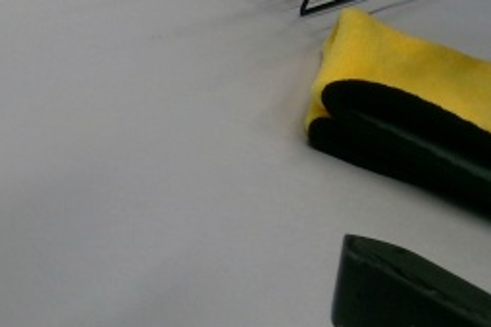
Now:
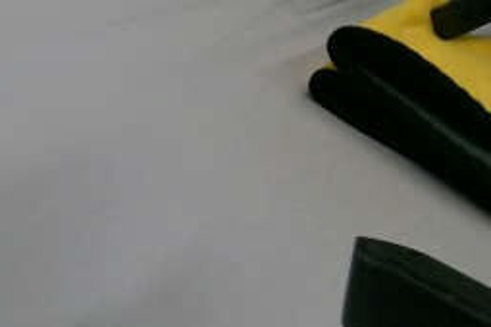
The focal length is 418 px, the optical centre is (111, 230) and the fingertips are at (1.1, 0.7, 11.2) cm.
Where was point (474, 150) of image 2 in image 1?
[479, 172]
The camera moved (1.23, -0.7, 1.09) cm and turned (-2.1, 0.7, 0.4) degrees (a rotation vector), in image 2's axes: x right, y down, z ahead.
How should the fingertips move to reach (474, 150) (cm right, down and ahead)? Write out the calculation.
Same point in image 1: (479, 172)
Lens distortion: small
Without the rotation = (479, 172) rotated by (2.1, -0.7, -0.4) degrees = (472, 154)
Shift in y = 154 − 150 = 4 px, too small to triangulate
Estimated depth ≈ 19.6 cm
Right of the camera ≈ 17.2 cm
Down from the camera ≈ -3.8 cm
From the fingertips = (right, down, depth) − fingertips = (17.2, -3.8, 19.6) − (1.1, 0.7, 11.2) = (16.1, -4.5, 8.4) cm
Is that point where the fingertips would close? no
